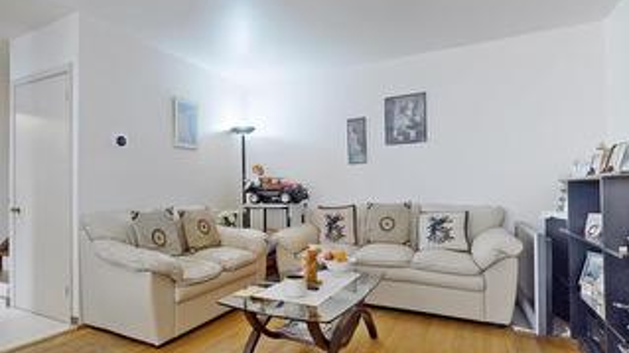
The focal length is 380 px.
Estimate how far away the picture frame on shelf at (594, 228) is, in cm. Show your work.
Opposite edges: (597, 212), (593, 242)
True span ≈ 17.7 cm
Apparent span = √((597 − 593)² + (242 − 212)²) = 30 px
Distance from the camera = focal length × true span / apparent span = 380 × 17.7 / 30 = 224.2 cm
